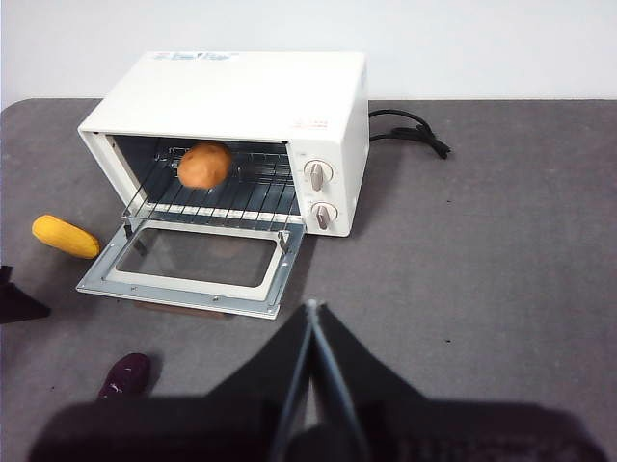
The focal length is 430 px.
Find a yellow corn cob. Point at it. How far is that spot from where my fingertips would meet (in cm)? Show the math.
Where the fingertips would meet: at (315, 313), depth ≈ 13.4 cm
Yellow corn cob: at (56, 233), depth ≈ 67.3 cm
Forward = object depth - fingertip depth = 67.3 - 13.4 = 53.9 cm
Right of the fingertips ≈ -40.0 cm
Down from the fingertips ≈ -2.0 cm
Total distance = √(forward² + right² + down²) = √(53.9² + (-40.0)² + (-2.0)²) = 67.2 cm
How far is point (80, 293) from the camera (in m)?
0.648
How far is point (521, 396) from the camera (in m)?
0.494
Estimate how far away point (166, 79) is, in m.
0.625
